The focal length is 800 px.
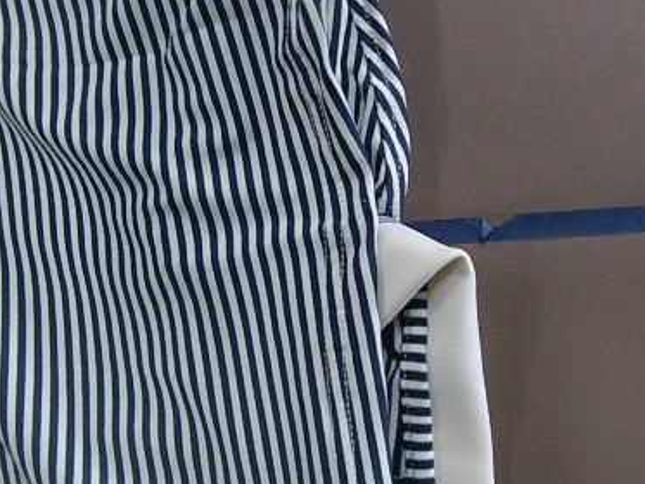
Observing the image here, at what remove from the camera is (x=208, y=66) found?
1.026 feet

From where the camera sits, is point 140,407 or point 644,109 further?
point 140,407

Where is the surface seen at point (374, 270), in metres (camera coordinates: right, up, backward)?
(0.018, -0.010, -0.284)

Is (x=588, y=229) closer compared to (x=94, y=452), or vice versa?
(x=588, y=229)

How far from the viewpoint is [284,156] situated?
0.305m

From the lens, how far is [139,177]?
1.021 ft

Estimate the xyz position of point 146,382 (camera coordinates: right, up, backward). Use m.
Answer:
(-0.067, -0.054, -0.309)

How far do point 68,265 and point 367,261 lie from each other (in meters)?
0.121

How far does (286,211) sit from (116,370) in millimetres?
91

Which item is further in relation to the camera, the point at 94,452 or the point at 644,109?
the point at 94,452

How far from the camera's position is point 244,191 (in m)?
0.305

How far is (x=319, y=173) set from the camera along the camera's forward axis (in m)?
0.300

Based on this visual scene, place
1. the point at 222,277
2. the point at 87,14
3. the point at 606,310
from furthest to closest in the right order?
the point at 87,14 > the point at 222,277 > the point at 606,310

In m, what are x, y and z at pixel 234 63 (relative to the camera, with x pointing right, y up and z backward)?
(-0.033, 0.067, -0.311)

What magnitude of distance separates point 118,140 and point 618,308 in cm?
19.7

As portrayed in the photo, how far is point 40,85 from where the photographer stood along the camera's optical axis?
1.094 feet

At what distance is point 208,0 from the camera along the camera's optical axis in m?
0.311

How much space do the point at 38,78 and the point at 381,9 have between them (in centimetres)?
13.9

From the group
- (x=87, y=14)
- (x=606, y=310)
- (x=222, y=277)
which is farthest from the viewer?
(x=87, y=14)

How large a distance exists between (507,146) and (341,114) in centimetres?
6.3

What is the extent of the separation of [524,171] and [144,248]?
146 millimetres

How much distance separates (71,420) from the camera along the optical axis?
0.311m

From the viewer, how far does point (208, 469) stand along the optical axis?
29.8 centimetres
